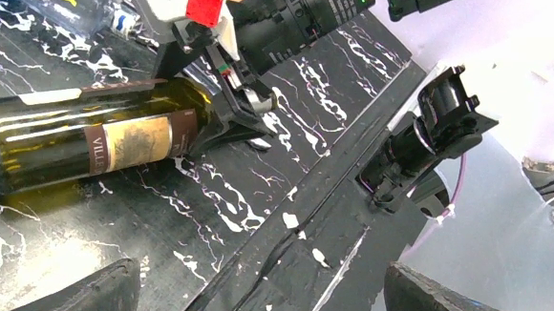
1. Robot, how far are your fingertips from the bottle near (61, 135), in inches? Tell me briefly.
Straight-line range from the fingertips to the bottle near (61, 135): 9.2 in.
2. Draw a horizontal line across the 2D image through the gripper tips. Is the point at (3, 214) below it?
No.
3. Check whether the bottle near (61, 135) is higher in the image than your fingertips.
Yes.
